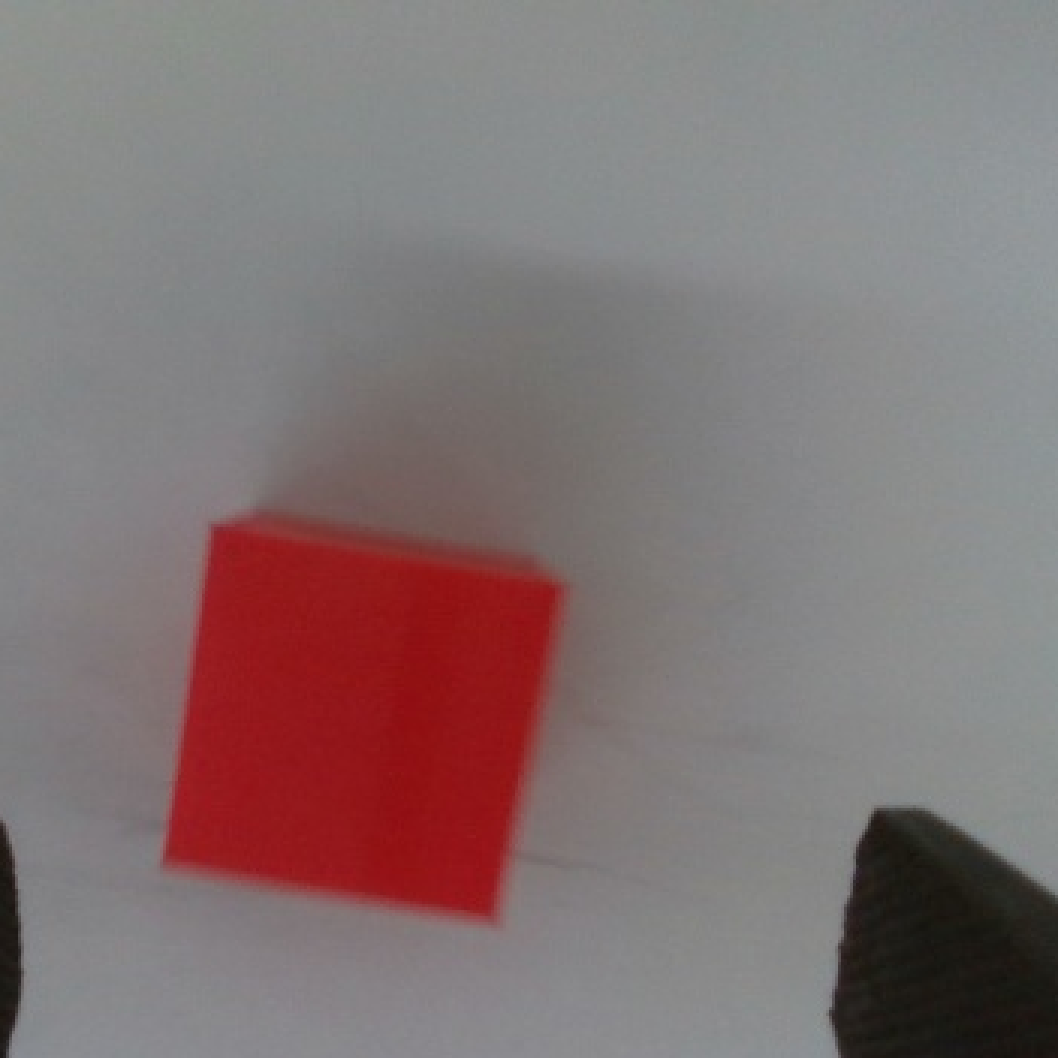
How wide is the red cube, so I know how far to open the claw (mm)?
45

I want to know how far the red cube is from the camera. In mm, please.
177

